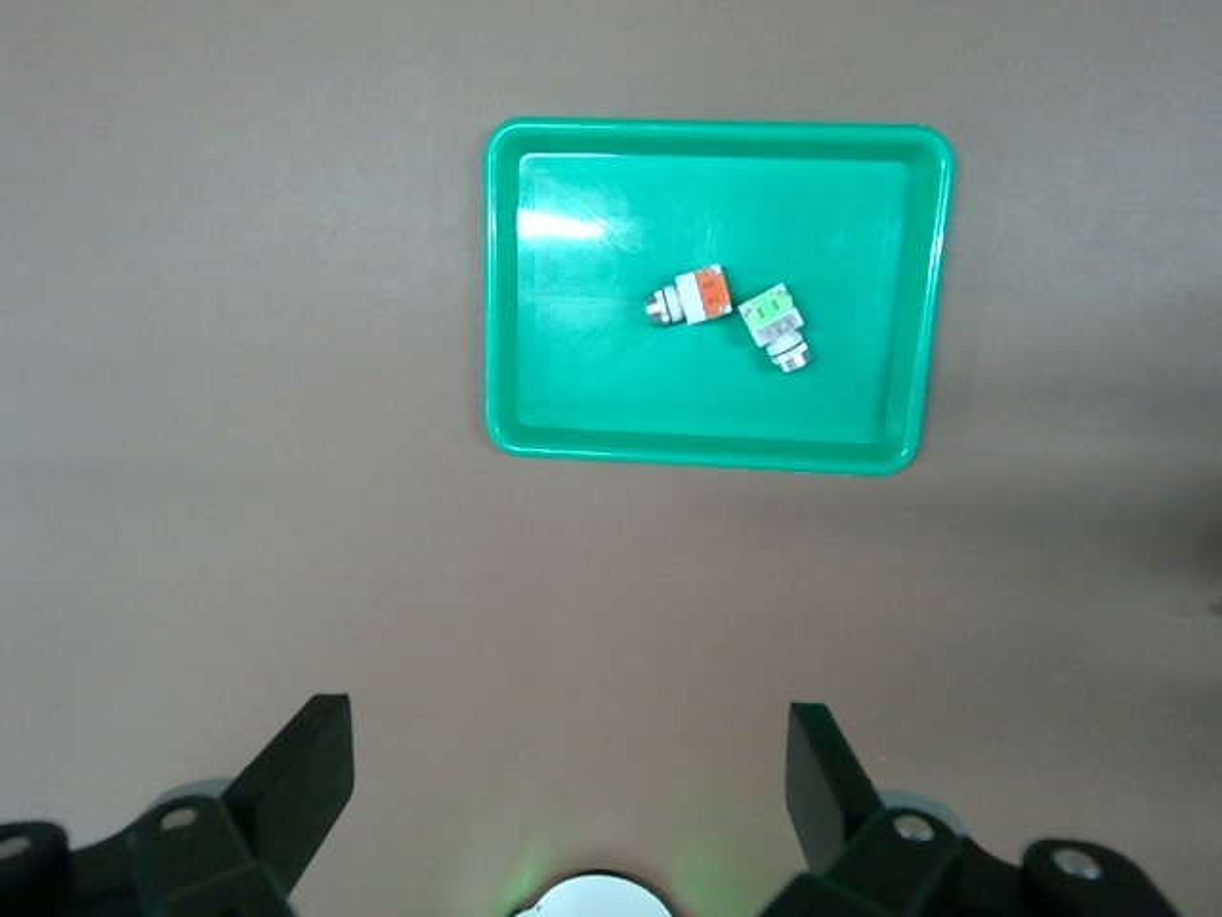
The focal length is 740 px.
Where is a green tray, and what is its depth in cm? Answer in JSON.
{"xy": [604, 209], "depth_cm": 56.7}
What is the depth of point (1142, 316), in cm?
55.3
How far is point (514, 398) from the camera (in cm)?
60.6
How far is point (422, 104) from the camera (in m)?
0.561
